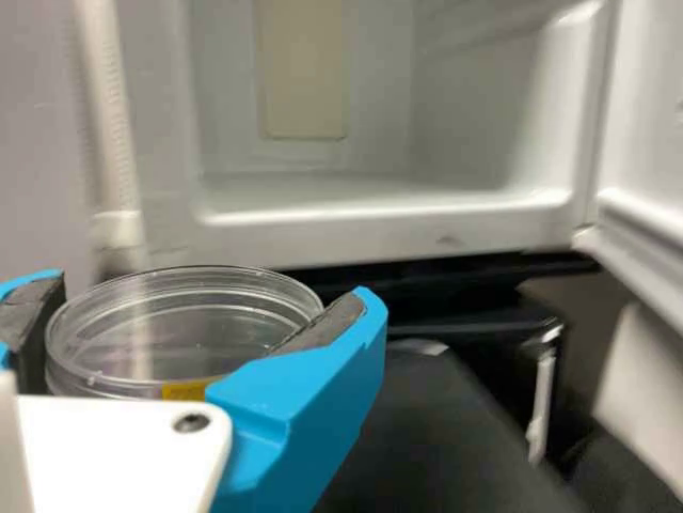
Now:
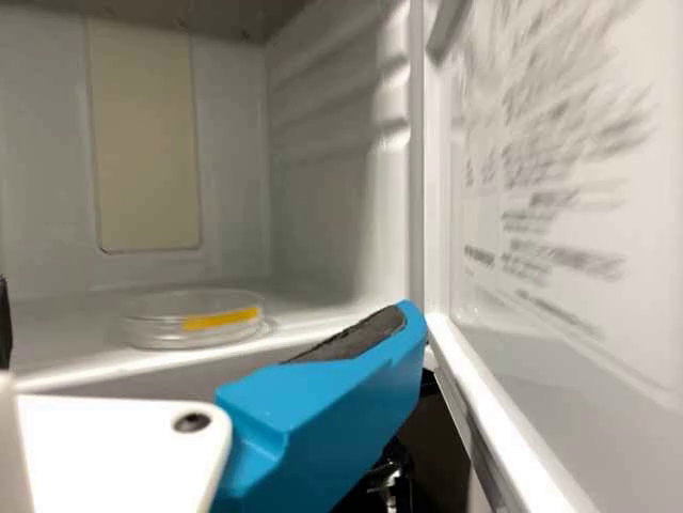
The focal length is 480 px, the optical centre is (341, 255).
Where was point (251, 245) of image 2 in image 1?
[390, 138]
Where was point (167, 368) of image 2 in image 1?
[356, 218]
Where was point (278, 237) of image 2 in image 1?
[417, 131]
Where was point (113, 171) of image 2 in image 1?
[274, 60]
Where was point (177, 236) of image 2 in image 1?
[325, 127]
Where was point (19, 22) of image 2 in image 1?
out of view
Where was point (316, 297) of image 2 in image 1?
[463, 184]
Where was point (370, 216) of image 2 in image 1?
[535, 98]
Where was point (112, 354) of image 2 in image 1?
[307, 206]
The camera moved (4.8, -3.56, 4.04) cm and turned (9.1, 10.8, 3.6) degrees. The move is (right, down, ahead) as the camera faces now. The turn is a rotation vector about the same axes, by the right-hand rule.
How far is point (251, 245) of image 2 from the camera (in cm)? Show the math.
Match in image 1: (390, 138)
Lens distortion: small
With the camera's turn undone = (390, 138) rotated by (-9.1, -10.8, -3.6) degrees = (294, 217)
Parallax in x = 294 - 251 = 43 px
Pixels from centre = 294 - 341 = -47 px
Depth = (focal length · move right - pixels from centre · move ahead) / parallax = (480 · 4.8 - (-47) · 4.04) / 43 = (2304 - (-189.88)) / 43 = 2493.88 / 43 = 58.0 cm
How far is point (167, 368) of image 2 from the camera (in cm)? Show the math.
Match in image 1: (356, 218)
Lens distortion: small
With the camera's turn undone = (356, 218) rotated by (-9.1, -10.8, -3.6) degrees = (265, 297)
Parallax in x = 265 - 167 = 98 px
Pixels from centre = 265 - 341 = -76 px
Depth = (focal length · move right - pixels from centre · move ahead) / parallax = (480 · 4.8 - (-76) · 4.04) / 98 = (2304 - (-307.04)) / 98 = 2611.04 / 98 = 26.6 cm
